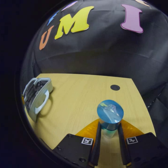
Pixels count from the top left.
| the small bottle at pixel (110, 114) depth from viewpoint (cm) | 8.3 |
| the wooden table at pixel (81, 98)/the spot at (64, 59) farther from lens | spot at (64, 59) |
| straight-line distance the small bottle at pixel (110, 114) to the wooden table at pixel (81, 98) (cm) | 30.1 |
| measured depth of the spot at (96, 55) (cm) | 54.2 |
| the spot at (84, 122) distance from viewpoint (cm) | 25.0 |
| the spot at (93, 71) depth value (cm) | 61.9 |
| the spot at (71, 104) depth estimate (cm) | 34.4 |
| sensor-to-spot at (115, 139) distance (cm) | 16.3 |
